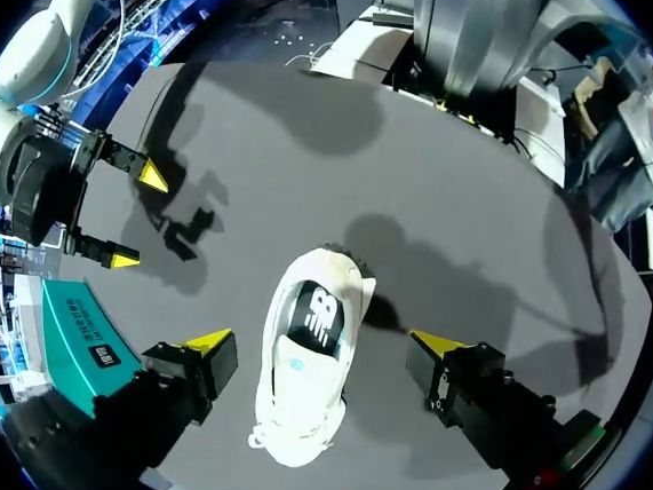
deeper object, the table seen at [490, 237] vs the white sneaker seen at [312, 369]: the table
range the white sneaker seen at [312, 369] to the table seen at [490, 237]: 261 millimetres
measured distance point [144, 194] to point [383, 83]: 648 millimetres
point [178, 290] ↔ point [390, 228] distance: 322 millimetres
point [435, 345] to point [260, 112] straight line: 388 millimetres
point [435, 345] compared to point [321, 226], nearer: point [435, 345]
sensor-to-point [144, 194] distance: 362 millimetres
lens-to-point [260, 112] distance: 338 millimetres
